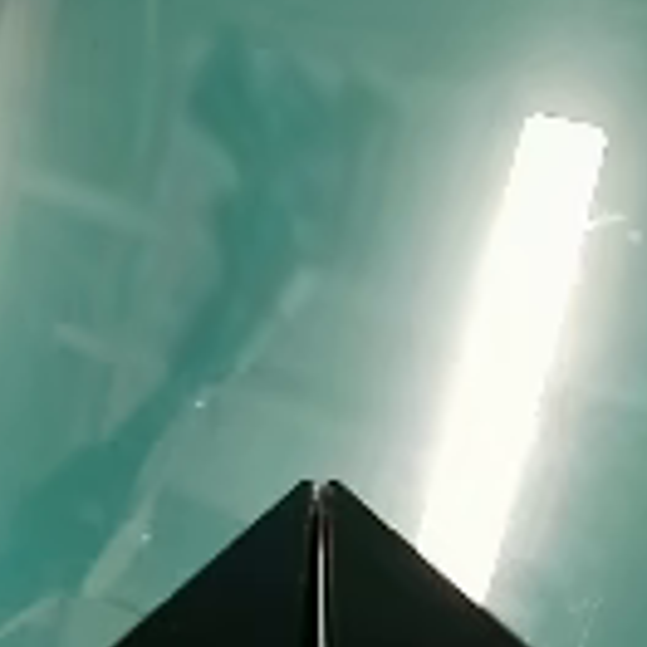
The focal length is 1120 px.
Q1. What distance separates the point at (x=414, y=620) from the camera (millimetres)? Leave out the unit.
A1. 121

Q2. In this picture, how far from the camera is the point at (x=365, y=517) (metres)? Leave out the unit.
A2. 0.154

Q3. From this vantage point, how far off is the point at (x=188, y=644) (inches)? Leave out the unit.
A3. 4.4

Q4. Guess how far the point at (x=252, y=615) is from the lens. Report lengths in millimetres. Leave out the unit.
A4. 119

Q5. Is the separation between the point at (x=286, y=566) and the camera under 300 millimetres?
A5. yes

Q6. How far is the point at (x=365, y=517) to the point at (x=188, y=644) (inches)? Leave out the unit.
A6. 1.8

